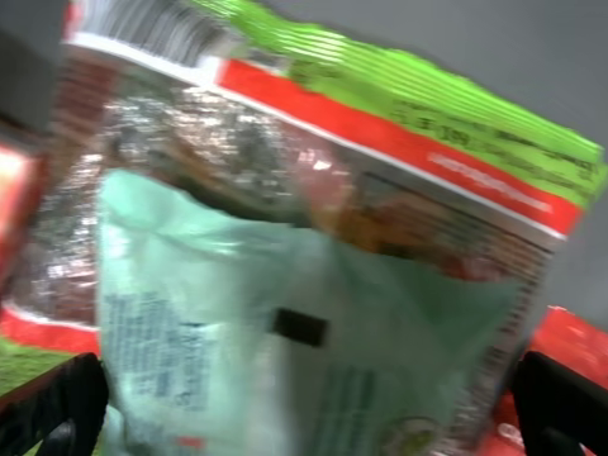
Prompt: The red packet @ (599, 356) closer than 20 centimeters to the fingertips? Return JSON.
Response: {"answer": true}

